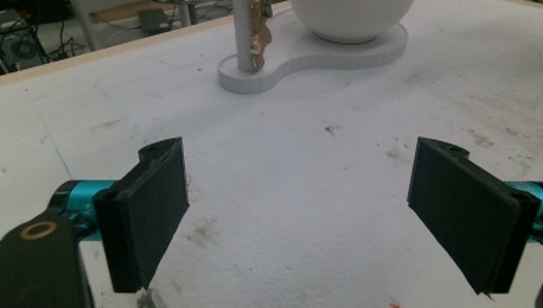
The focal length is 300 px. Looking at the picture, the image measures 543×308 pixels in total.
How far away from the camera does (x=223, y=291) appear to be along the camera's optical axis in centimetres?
14.7

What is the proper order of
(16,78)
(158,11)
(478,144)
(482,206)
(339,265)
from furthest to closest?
1. (158,11)
2. (16,78)
3. (478,144)
4. (339,265)
5. (482,206)

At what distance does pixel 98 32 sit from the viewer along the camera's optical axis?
2073mm

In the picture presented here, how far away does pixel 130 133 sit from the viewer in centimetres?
23.8

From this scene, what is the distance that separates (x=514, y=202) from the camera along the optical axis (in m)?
0.065

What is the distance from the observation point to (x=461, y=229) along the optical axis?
0.081 m

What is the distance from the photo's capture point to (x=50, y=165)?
0.692ft

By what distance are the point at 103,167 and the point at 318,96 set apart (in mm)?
184

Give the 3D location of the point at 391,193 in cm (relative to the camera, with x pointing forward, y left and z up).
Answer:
(19.4, -7.7, -2.5)

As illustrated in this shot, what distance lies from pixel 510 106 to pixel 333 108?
160mm

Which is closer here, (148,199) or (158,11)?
(148,199)

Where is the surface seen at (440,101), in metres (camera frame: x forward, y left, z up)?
(0.275, -0.155, 0.048)

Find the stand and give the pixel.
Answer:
[311,57]

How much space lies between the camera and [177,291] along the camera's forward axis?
147 mm

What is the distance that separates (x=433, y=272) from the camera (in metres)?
0.155

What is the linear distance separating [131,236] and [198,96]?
22.4 cm

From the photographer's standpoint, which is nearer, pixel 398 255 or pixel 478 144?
pixel 398 255

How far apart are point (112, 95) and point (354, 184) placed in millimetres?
230
